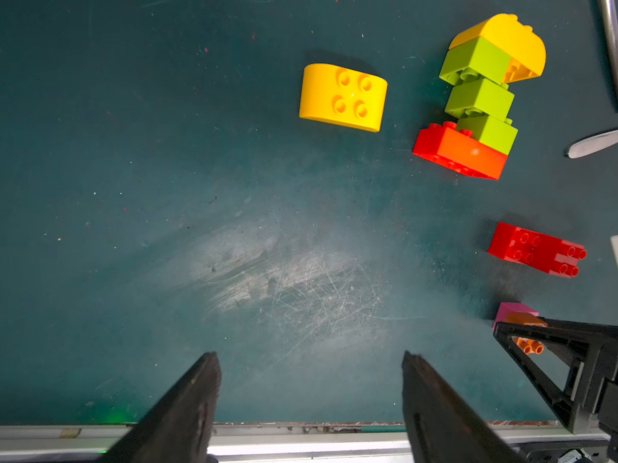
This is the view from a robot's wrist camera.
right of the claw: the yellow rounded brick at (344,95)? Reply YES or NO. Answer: YES
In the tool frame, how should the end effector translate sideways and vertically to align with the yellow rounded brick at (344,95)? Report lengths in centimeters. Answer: 2.1 cm right and 8.1 cm up
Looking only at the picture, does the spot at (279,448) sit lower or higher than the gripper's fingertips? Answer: lower
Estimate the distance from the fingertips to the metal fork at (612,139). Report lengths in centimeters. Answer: 37.7 cm
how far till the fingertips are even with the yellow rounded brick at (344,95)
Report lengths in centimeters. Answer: 13.1 cm
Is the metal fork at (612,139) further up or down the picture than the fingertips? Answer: up
